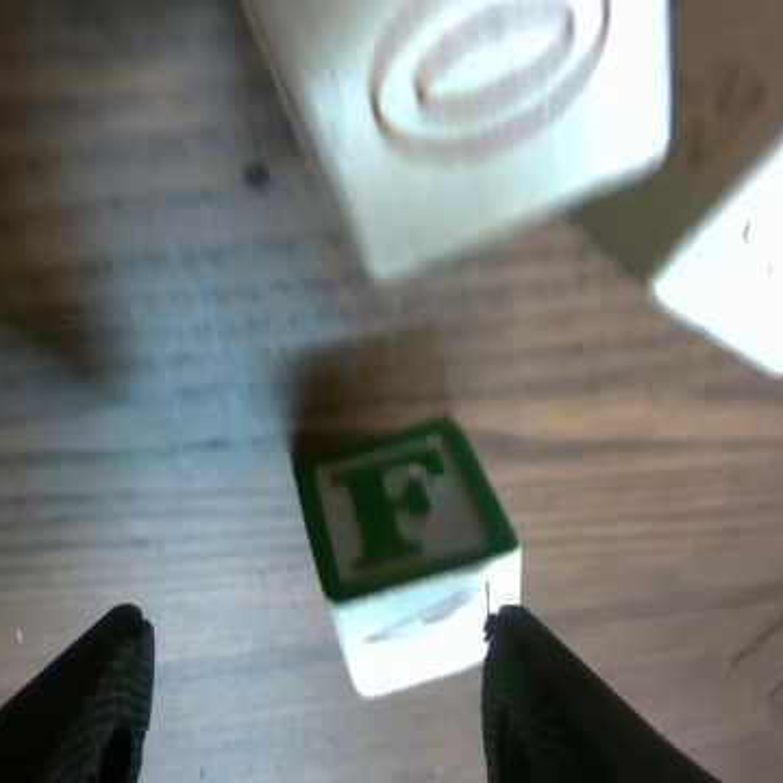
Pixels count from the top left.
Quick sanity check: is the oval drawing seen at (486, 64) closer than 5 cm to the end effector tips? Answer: no
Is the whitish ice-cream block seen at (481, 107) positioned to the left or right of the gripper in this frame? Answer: Right.
